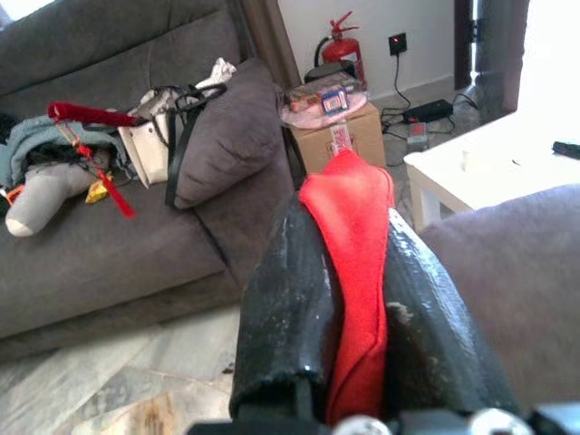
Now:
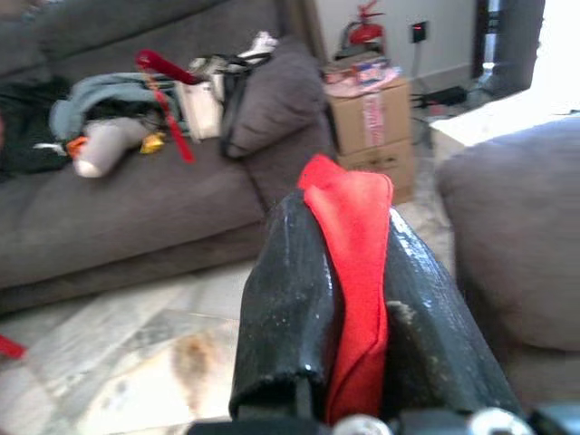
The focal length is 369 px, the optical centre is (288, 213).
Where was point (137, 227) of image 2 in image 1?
[82, 287]
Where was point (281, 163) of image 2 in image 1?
[236, 211]
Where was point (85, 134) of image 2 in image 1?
[25, 182]
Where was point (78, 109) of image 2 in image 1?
[15, 155]
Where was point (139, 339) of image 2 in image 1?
[95, 404]
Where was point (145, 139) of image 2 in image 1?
[91, 185]
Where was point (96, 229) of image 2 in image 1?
[37, 291]
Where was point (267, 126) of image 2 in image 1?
[212, 175]
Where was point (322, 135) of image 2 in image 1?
[279, 179]
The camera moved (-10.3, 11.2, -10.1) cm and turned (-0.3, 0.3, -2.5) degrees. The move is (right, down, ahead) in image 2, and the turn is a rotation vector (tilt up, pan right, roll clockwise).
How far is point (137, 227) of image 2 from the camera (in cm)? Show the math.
In image 1: (82, 287)
Lens distortion: small
With the camera's turn undone = (82, 287) rotated by (0.3, -0.3, 2.5) degrees = (77, 276)
Disparity in x = 77 - 137 = -60 px
Pixels from centre = 77 - 288 = -211 px
Depth = (focal length · move right - pixels from centre · move ahead) / disparity = (369 · (-10.3) - (-211) · (-10.1)) / (-60) = (-3800.7 - 2131.1) / (-60) = -5931.8 / (-60) = 98.9 cm
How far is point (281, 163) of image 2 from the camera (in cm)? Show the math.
In image 1: (236, 211)
Lens distortion: small
With the camera's turn undone = (236, 211) rotated by (0.3, -0.3, 2.5) degrees = (234, 207)
Disparity in x = 234 - 281 = -47 px
Pixels from centre = 234 - 288 = -54 px
Depth = (focal length · move right - pixels from centre · move ahead) / disparity = (369 · (-10.3) - (-54) · (-10.1)) / (-47) = (-3800.7 - 545.4) / (-47) = -4346.1 / (-47) = 92.5 cm
